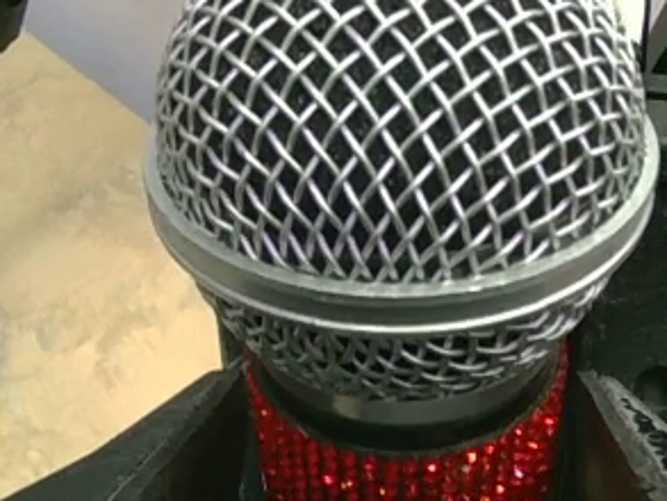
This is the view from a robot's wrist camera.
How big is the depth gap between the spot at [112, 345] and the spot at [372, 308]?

53.6 cm

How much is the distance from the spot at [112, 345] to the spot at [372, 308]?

55.6 cm

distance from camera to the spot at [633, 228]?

10.0 cm

